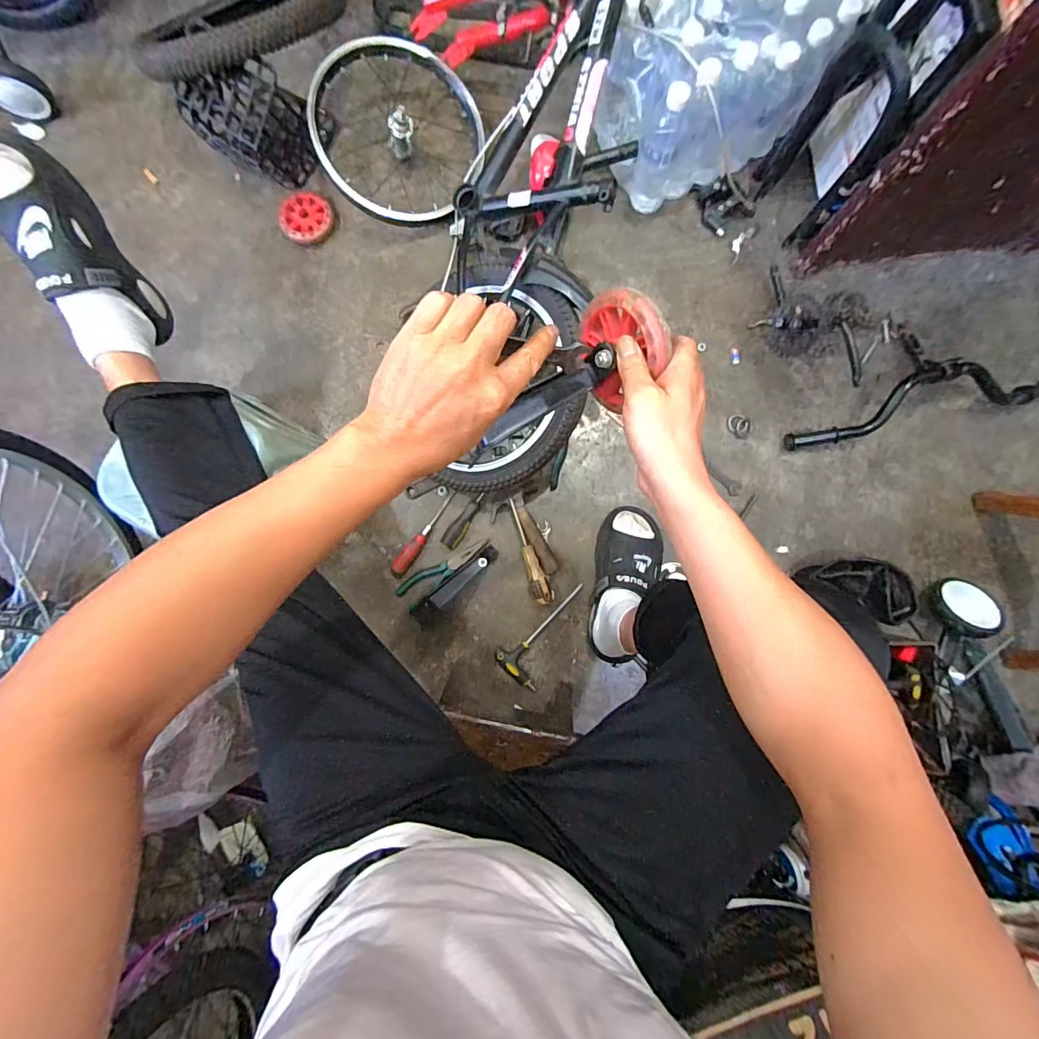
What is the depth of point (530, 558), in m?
0.845
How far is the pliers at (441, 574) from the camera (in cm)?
87.5
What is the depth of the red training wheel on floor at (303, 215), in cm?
93.3
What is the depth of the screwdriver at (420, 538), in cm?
88.7
